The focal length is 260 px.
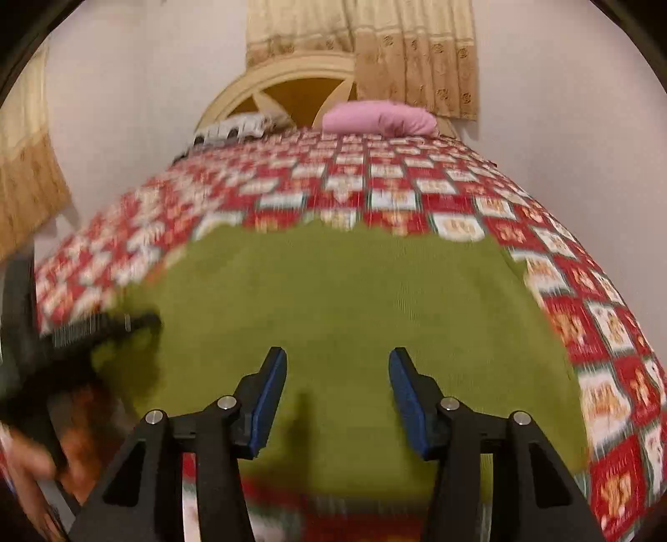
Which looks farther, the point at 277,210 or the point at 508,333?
the point at 277,210

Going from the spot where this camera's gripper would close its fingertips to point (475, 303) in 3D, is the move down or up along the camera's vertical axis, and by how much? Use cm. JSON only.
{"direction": "up", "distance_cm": 2.5}

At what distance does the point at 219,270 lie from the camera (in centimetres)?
25.2

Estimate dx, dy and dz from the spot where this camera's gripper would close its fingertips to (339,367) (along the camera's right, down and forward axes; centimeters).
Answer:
(0.3, 1.4, 3.2)

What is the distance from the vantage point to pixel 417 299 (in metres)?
0.21

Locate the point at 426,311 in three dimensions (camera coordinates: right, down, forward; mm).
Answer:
(73, 17, 194)

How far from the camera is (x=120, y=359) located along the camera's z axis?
166 millimetres

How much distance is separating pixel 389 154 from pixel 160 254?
2.181 feet

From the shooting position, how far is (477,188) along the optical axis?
45.2 cm

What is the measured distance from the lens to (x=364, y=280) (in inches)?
9.16

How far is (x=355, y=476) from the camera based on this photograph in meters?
0.11

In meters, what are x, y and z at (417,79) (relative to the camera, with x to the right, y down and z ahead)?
(0.486, -1.229, 1.062)

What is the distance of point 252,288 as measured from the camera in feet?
0.75

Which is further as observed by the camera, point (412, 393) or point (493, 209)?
point (493, 209)

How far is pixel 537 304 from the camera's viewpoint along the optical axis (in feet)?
0.58

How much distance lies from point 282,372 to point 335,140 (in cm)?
99.0

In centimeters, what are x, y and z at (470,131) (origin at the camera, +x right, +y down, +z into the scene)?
(88.7, -102.6, 126.0)

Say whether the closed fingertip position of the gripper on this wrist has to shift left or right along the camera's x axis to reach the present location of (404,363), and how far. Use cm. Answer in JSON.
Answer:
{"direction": "right", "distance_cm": 2.9}

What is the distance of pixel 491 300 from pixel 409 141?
0.91 meters

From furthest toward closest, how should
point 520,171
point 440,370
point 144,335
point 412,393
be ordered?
point 520,171
point 144,335
point 440,370
point 412,393

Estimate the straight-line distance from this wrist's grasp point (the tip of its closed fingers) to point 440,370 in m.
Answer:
0.07

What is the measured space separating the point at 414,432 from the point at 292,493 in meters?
0.09

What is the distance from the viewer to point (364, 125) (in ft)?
3.10

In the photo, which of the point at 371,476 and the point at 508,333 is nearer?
the point at 371,476

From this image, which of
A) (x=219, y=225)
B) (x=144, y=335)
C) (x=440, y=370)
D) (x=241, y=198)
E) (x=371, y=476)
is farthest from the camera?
(x=241, y=198)

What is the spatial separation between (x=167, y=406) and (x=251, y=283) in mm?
135

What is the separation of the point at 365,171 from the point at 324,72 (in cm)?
119.4
